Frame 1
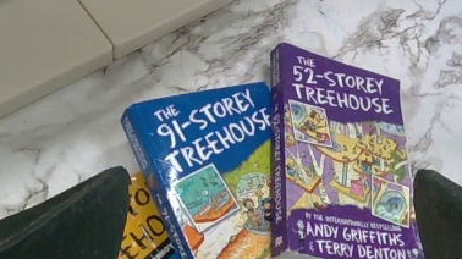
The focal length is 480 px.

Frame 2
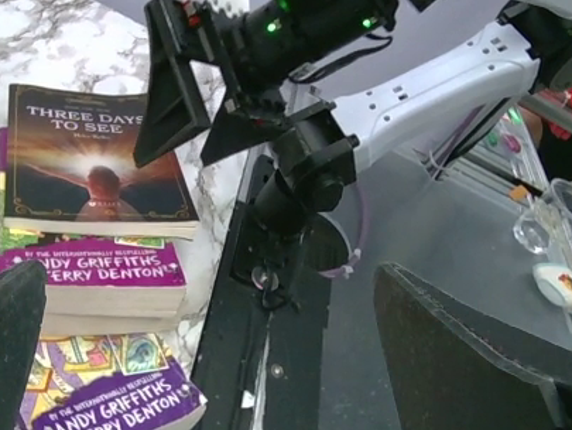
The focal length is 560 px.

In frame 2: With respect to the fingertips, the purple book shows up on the left side of the frame.
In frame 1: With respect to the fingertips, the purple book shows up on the right side of the frame.
